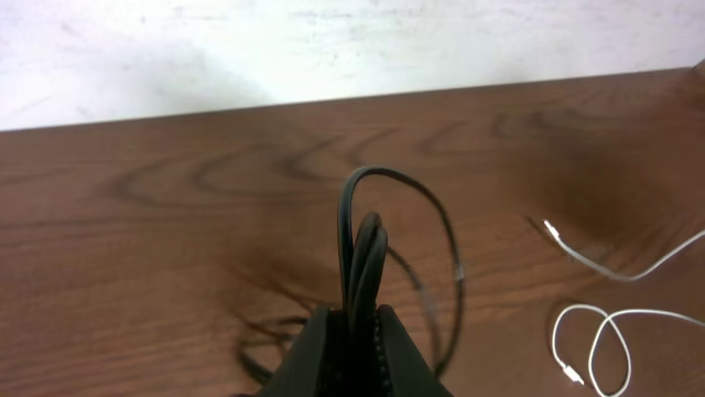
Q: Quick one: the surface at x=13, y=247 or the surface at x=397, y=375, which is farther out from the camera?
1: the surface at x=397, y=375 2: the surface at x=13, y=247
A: 2
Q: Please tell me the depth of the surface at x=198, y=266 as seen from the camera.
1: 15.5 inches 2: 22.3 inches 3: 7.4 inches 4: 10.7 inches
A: 1
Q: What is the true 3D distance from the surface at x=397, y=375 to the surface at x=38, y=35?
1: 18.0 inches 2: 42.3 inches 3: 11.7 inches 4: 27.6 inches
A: 1
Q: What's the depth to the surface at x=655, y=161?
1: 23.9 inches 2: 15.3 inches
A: 1
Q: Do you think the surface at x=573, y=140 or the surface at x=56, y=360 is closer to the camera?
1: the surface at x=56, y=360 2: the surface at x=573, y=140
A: 1
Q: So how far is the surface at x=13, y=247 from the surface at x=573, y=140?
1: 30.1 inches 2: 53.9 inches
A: 1
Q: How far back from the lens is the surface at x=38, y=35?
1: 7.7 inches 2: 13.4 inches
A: 2
